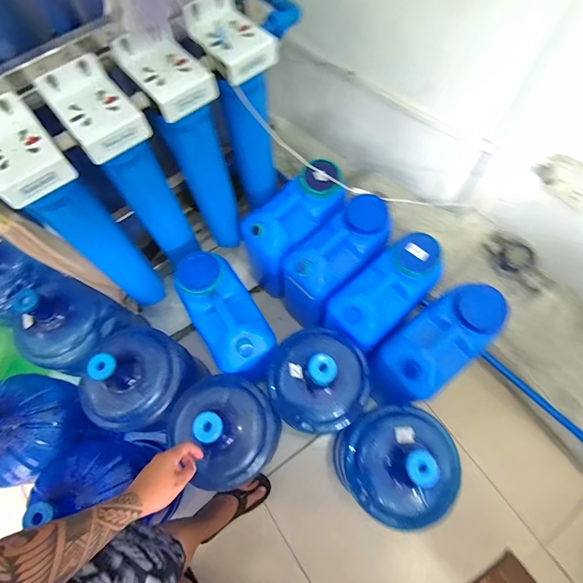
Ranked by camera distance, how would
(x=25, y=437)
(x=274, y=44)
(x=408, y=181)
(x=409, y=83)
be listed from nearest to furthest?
1. (x=274, y=44)
2. (x=25, y=437)
3. (x=409, y=83)
4. (x=408, y=181)

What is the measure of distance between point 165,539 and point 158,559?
0.085 meters

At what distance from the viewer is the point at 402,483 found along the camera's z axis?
2.385ft

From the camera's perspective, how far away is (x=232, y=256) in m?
1.259

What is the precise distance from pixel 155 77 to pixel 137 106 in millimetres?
68

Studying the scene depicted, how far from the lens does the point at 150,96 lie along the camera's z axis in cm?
62.8

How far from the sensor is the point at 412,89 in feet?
3.024

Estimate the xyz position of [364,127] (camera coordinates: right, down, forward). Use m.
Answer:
(0.274, -0.613, 1.296)

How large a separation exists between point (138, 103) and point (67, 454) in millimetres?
743

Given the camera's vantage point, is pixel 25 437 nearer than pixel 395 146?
Yes

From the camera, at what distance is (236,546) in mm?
993

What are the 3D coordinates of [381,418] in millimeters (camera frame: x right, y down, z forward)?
(203, 286, 779)

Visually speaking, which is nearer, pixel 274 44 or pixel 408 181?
pixel 274 44

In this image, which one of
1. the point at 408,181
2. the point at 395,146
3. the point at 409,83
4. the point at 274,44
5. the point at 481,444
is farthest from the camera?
the point at 395,146

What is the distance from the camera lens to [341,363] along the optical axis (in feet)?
2.670

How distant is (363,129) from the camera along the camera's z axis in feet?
4.264

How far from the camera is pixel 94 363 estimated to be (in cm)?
71.7

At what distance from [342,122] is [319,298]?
0.755 m

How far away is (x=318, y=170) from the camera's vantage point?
37.07 inches

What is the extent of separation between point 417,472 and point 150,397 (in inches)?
23.27

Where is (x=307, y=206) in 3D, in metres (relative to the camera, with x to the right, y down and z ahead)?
(0.045, -0.238, 0.968)

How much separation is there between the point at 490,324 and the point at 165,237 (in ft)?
2.845
